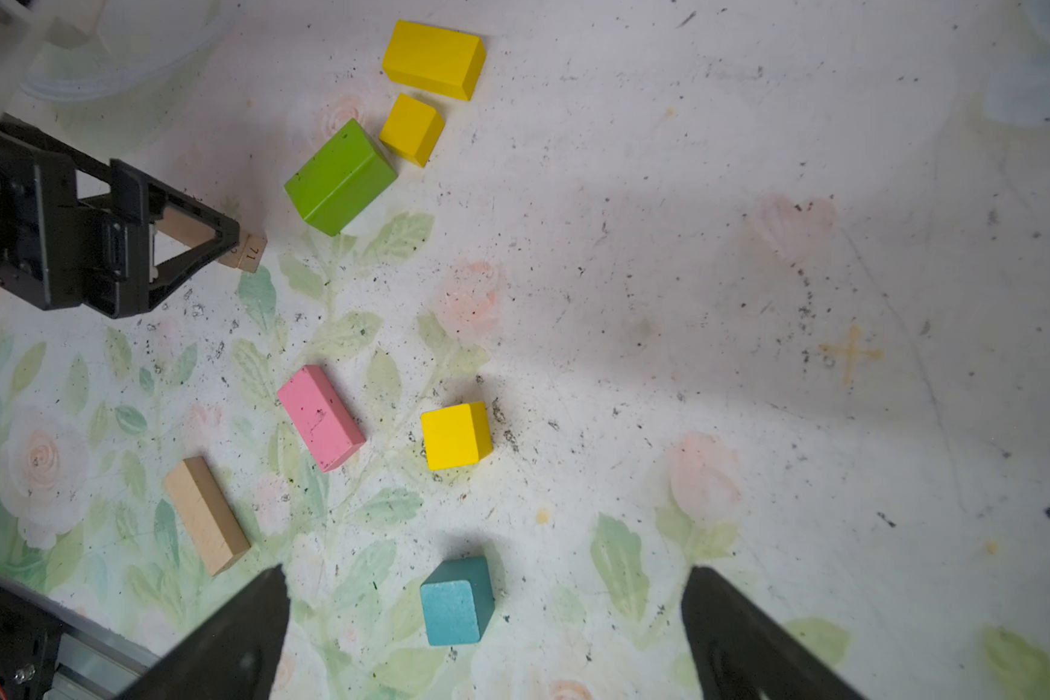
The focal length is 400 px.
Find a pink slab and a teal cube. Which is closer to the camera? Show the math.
Pink slab: pixel (321, 417), depth ≈ 25.7 cm
Teal cube: pixel (457, 602), depth ≈ 21.1 cm
Depths: 21.1 < 25.7
Closer to the camera: teal cube
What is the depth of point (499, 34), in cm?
25.7
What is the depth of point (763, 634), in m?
0.070
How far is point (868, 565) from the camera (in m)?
0.191
